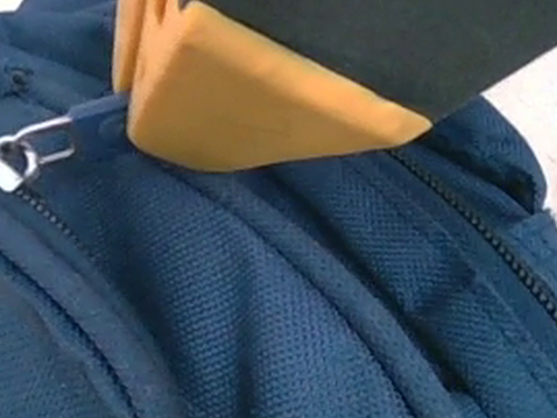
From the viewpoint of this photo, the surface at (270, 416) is 11.3 cm away.
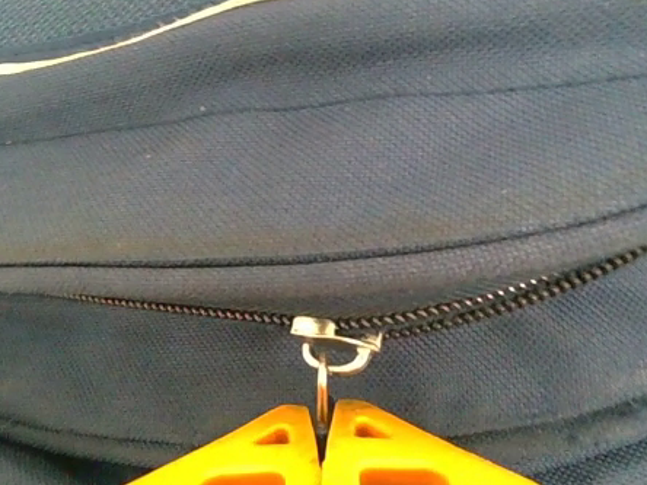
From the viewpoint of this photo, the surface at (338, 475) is 6.9 cm away.
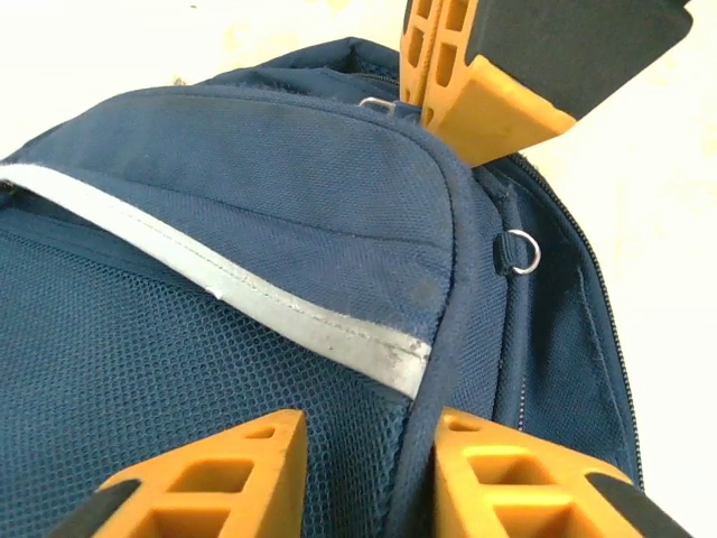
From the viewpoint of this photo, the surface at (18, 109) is 35.1 cm away.
